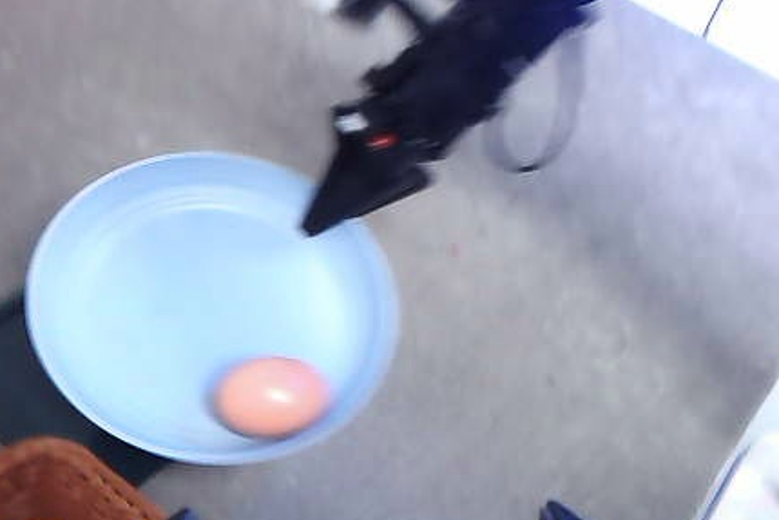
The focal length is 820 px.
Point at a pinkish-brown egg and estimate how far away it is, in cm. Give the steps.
Location: (269, 397)
Edges: (214, 397), (328, 397)
Size in pixels = 328 - 214 = 114 px
True size: about 7.0 cm
Depth = focal length * true size / size in pixels = 820 * 7.0 / 114 = 50.4 cm
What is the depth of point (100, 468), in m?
0.445
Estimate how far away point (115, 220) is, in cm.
56.2
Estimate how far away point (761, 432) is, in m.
0.620
